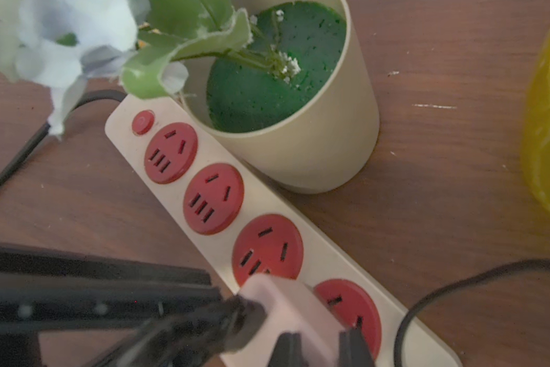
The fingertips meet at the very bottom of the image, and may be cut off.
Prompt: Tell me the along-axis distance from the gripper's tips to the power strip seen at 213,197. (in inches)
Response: About 4.0 in

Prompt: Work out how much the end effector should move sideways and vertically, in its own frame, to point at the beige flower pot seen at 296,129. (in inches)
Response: Left 0.2 in; up 1.2 in

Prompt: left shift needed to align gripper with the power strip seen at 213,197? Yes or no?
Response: Yes

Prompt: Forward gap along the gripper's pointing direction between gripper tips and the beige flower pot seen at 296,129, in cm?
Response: About 7.3 cm

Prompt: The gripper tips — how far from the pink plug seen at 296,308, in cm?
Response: About 1.6 cm

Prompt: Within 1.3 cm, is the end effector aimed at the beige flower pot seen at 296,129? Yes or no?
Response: No

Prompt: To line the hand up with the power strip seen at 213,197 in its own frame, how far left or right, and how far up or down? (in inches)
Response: Left 2.0 in; down 0.9 in

